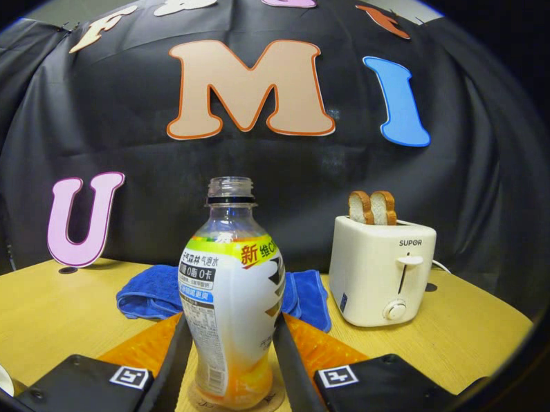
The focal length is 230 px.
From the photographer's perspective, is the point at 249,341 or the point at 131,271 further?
the point at 131,271

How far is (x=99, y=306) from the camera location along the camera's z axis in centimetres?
25.1

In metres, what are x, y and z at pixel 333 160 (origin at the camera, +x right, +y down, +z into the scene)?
(0.132, -0.113, 0.466)

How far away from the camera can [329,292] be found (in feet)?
1.334

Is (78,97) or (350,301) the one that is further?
(78,97)

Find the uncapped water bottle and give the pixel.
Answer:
[234, 291]

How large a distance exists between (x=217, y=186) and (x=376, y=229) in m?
0.228

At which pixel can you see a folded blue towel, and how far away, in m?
(151,297), 0.262 m

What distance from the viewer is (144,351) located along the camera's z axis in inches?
2.60

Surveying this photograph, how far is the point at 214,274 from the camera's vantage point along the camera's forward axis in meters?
0.089

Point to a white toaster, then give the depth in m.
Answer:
(381,272), 0.252 m

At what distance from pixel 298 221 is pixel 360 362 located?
424 mm

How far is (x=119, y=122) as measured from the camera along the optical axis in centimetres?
42.5

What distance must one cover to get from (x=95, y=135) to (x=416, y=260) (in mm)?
752

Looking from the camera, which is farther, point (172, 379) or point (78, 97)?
point (78, 97)

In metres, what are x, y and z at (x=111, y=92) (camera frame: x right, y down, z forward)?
(-0.425, -0.375, 0.407)

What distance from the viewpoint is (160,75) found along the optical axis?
416 millimetres

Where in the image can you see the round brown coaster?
(234,406)

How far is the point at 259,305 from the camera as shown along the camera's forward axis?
0.094 meters

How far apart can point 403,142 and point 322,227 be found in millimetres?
315

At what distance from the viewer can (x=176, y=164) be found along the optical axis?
18.07 inches
